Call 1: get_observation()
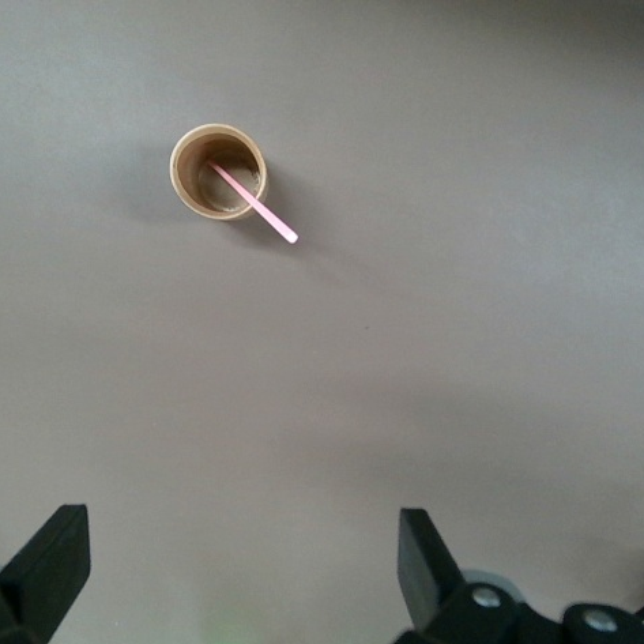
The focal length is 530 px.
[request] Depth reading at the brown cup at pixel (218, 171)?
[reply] Roughly 51.3 cm from the viewpoint.
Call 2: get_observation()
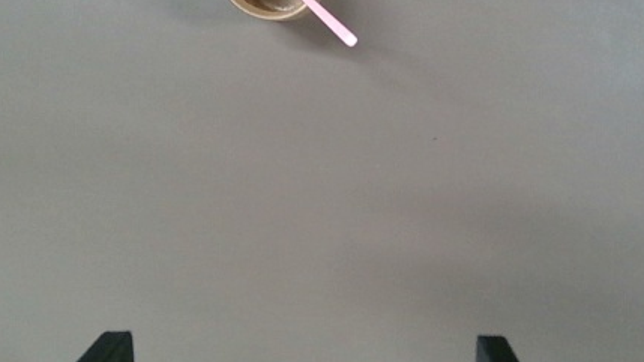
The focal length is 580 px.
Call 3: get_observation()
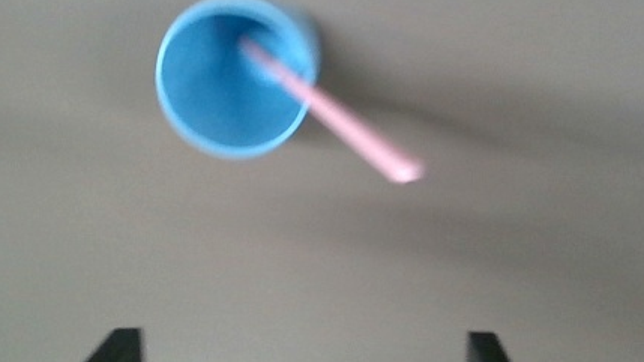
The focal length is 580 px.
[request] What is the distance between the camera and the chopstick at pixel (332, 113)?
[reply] Looks like 27.2 cm.
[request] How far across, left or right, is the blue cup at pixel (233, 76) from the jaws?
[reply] Just about 6.3 cm to the left.
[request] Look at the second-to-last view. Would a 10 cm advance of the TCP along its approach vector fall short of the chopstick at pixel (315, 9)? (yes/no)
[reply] Yes
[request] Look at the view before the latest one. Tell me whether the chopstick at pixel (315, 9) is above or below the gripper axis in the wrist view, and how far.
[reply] A correction of 12.2 cm up.
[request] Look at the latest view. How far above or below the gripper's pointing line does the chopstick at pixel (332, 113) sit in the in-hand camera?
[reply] Estimate: 5.8 cm up.
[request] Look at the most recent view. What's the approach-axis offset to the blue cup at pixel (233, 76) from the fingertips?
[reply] 22.9 cm ahead.
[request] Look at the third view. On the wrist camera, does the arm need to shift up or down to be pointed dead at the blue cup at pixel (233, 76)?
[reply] It has to go up to point at the blue cup at pixel (233, 76).
